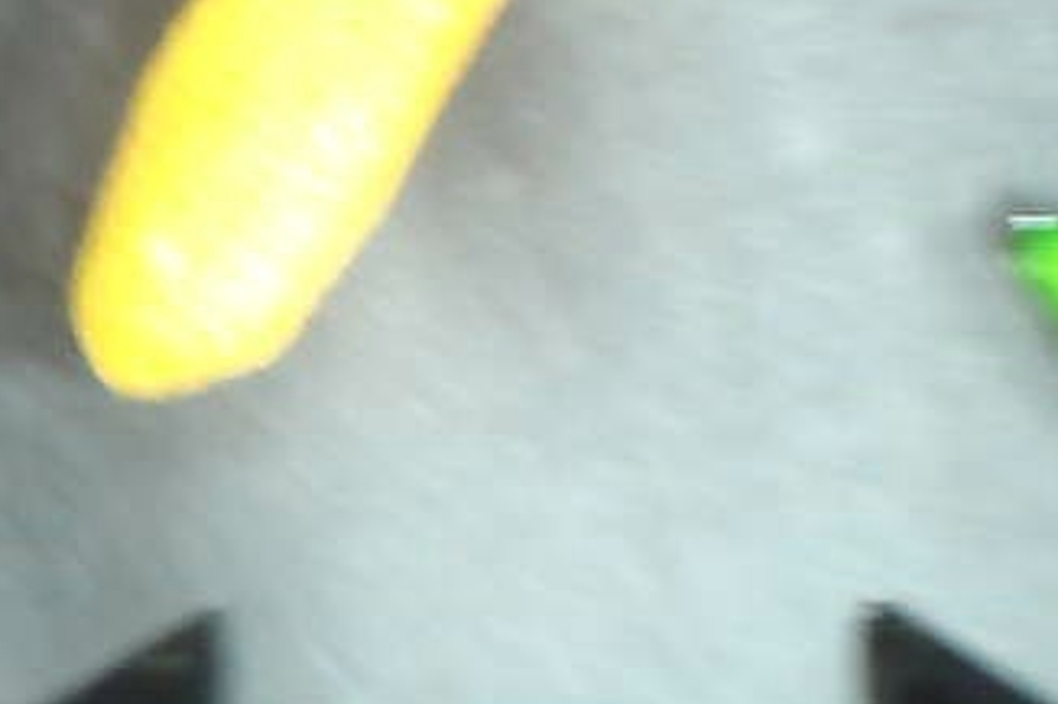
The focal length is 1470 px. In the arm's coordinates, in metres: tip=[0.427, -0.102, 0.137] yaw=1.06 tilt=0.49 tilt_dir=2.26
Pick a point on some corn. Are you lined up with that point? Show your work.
Corn: at (355, 4)
Spot straight below the gripper: (412, 586)
Error right in the image ≈ -0.013 m
Error up in the image ≈ 0.086 m
Image right, in the arm's axes = (cos(yaw), sin(yaw)) = (cos(1.06), sin(1.06)) = (0.489, 0.872)
Image up, in the arm's axes = (-sin(yaw), cos(yaw)) = (-0.872, 0.489)
Move = error right × image right + error up × image up = -0.013 × (0.489, 0.872) + 0.086 × (-0.872, 0.489) = (-0.081, 0.031) m
New position = tip + move = (0.427, -0.102) + (-0.081, 0.031) = (0.346, -0.071) m
Length of the move = √((-0.081)² + 0.031²) = 0.087 m
Lined up (within 0.02 m)? 0.087 ≥ 0.02, so no
